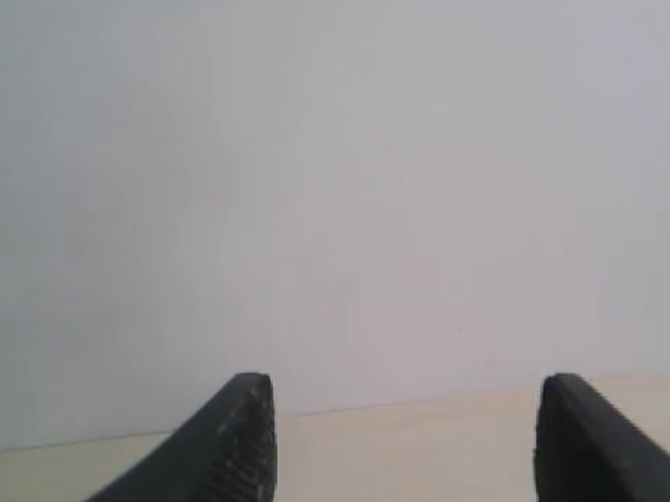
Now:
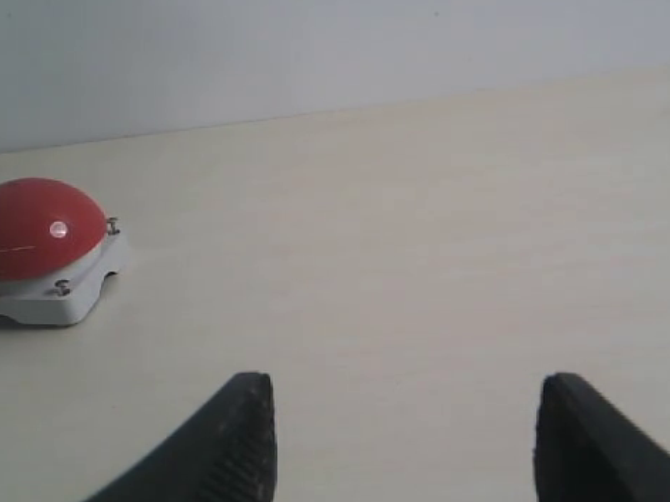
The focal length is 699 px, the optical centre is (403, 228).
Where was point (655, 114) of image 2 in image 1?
out of view
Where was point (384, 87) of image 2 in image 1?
[432, 383]
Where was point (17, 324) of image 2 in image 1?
out of view
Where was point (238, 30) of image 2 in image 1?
[311, 339]
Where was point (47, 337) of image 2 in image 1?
out of view
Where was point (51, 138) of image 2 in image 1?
[144, 423]
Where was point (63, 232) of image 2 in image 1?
out of view
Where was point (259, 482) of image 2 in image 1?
on the gripper
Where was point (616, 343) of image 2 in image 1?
out of view
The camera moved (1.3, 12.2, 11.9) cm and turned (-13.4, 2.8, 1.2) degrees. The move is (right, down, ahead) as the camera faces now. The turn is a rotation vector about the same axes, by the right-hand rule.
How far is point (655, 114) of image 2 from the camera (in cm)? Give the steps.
Match in image 1: out of view, so can't triangulate
Depth by eye ≈ 60.1 cm
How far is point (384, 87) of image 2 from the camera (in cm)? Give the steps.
Match in image 1: (432, 383)
Lens distortion: small
Without the rotation = (432, 383) rotated by (13.4, -2.8, -1.2) degrees = (399, 217)
Shift in y = 217 − 87 = 130 px
Pixels from centre = 217 − 228 = -11 px
Depth = (focal length × move down − pixels from centre × move ahead) / shift = (699 × 12.2 − (-11) × 11.9) / 130 = (8527.8 − (-130.9)) / 130 = 8658.7 / 130 = 66.6 cm
